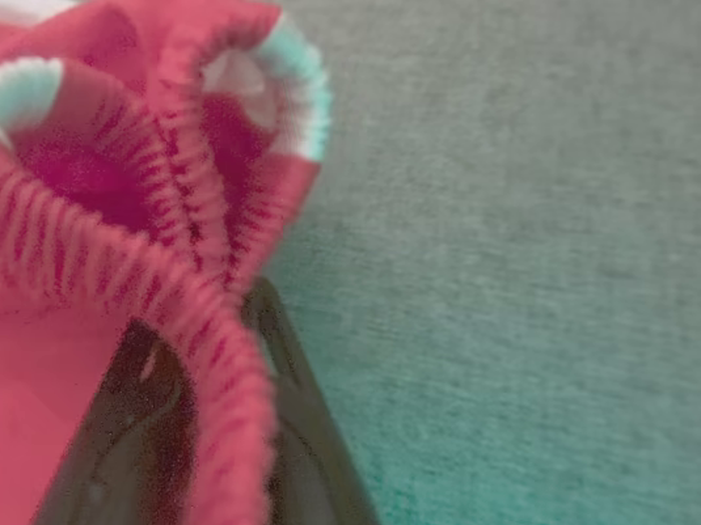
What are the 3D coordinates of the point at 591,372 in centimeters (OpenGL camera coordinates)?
(3.9, -1.8, -12.0)

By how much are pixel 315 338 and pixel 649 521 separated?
0.194 ft

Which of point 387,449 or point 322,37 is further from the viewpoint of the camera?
point 322,37

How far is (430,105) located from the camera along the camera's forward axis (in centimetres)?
13.8

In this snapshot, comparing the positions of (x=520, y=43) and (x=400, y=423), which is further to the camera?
(x=520, y=43)

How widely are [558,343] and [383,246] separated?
0.034m

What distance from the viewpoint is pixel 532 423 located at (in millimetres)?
117

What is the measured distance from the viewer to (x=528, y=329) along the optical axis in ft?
0.402

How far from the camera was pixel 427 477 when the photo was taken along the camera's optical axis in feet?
0.374

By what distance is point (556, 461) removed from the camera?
0.379 feet

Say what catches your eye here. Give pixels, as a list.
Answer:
- bunched elastic waistband [94, 245]

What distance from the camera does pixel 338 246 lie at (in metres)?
0.128

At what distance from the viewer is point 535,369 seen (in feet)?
0.394

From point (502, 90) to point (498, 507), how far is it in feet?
0.260

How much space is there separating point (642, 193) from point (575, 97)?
0.023 meters

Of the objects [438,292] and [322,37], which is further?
[322,37]

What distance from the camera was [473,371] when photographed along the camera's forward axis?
0.393 feet

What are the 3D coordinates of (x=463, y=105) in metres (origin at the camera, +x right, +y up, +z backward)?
(0.022, 0.032, -0.138)
